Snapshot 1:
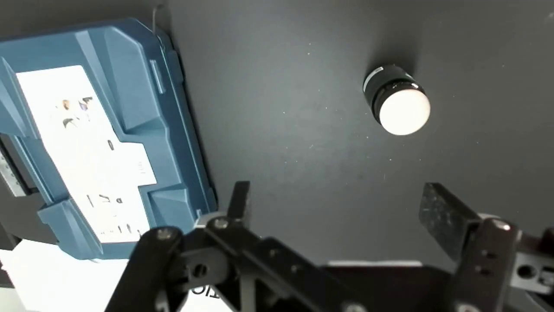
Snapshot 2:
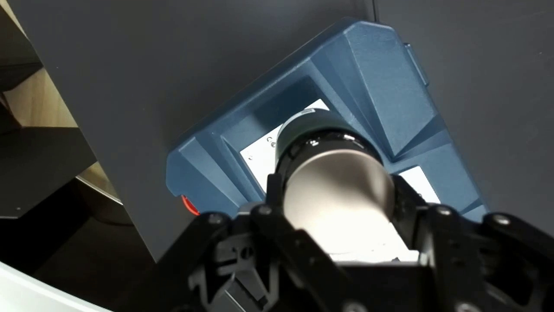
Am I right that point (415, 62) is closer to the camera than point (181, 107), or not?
yes

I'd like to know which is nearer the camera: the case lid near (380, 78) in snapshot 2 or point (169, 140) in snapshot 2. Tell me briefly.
Pretty sure it's the case lid near (380, 78) in snapshot 2.

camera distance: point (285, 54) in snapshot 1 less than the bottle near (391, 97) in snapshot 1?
no

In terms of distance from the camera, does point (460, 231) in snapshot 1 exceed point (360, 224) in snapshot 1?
no

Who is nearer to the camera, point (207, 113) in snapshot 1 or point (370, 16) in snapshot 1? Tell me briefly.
The closer one is point (370, 16) in snapshot 1.

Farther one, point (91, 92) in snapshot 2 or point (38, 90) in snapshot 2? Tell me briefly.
Point (38, 90) in snapshot 2 is the more distant one.

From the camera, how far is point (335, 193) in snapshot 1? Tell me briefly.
Roughly 562 mm from the viewpoint.

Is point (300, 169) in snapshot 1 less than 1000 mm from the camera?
yes

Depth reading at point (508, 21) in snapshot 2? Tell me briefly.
Roughly 355 mm from the viewpoint.

